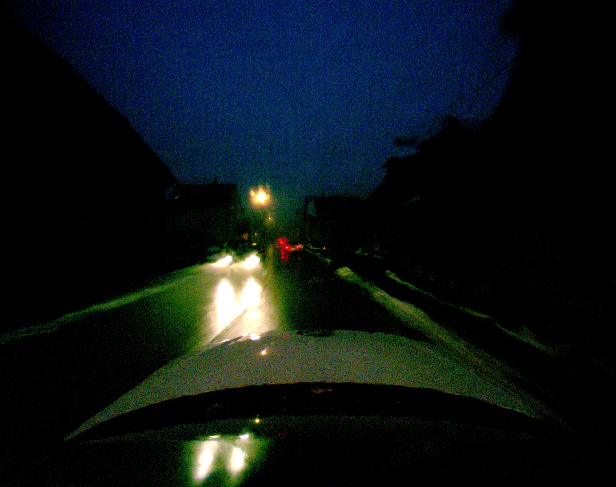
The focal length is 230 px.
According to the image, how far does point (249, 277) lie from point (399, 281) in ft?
20.8

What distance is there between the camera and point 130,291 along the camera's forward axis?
6.88 meters

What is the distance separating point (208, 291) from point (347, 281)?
4.90 m

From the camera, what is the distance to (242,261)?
12090mm

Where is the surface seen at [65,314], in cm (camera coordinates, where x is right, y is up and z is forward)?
(-514, -149, 480)

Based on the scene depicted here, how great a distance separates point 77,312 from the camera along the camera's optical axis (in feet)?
16.5

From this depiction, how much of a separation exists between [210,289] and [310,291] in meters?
3.39

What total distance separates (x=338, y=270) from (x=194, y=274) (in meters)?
6.89

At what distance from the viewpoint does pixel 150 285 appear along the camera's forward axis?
7823mm

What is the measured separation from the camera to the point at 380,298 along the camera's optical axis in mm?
6393

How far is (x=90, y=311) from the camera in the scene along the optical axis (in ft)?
17.1

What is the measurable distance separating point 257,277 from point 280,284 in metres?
2.29

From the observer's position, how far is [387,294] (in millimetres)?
6521

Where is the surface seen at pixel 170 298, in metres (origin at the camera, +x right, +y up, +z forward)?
(-3.98, -1.56, 6.49)

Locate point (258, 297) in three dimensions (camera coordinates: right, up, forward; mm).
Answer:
(-1515, -1550, 6543)

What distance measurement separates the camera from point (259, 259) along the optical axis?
12.4 metres

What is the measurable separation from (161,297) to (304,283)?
183 inches

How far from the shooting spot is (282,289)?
24.9 ft
